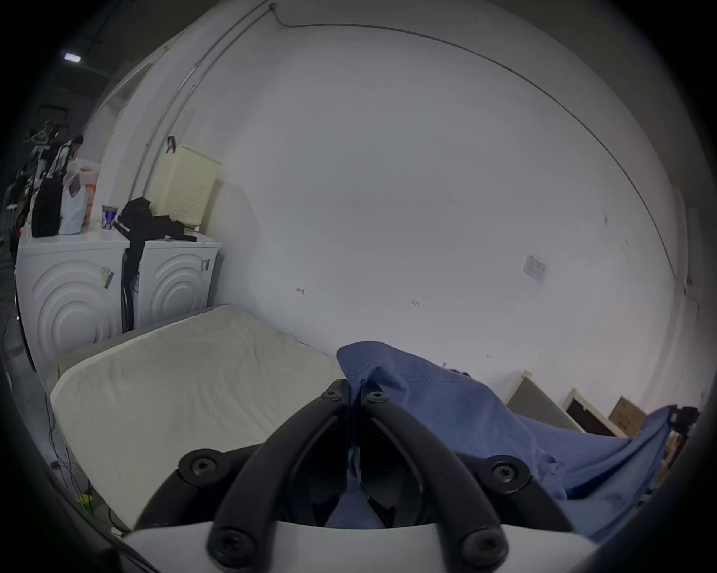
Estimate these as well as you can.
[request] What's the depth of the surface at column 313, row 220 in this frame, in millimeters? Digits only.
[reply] 1183
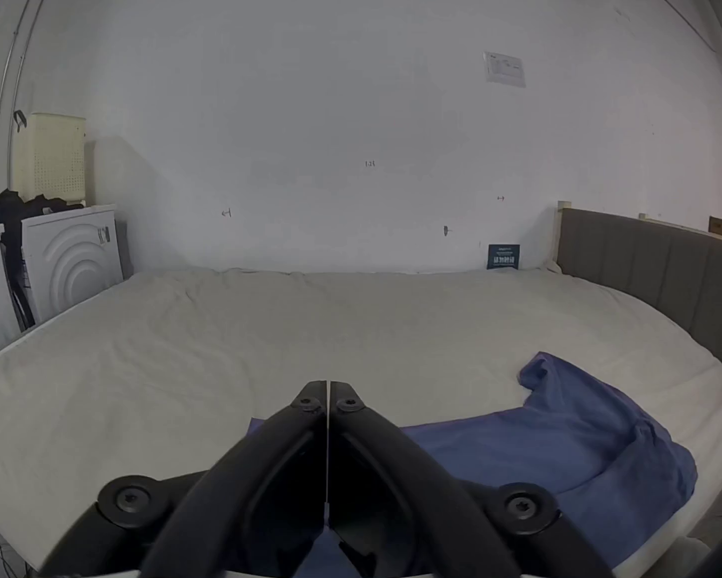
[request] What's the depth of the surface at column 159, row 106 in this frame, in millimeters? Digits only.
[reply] 953
